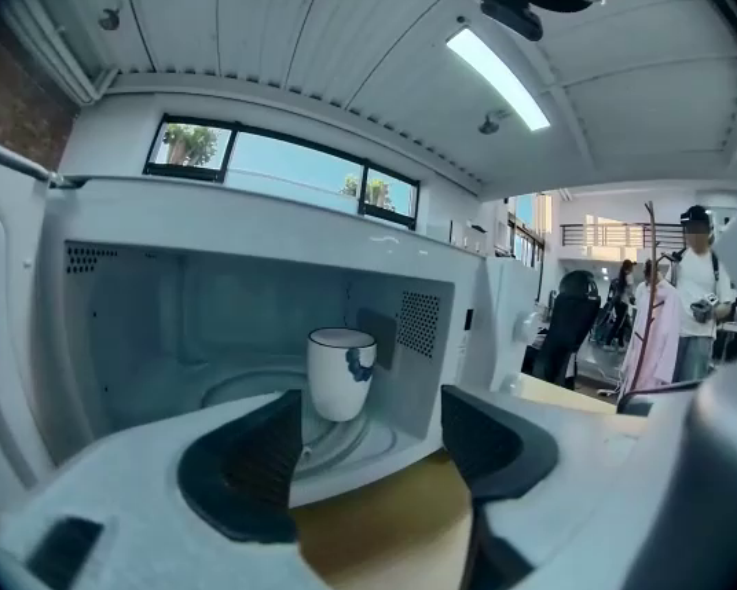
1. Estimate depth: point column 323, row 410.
20.7 cm
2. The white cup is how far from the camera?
19.5 cm
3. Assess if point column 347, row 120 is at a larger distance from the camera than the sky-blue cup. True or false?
There isn't a sky-blue cup in this view.
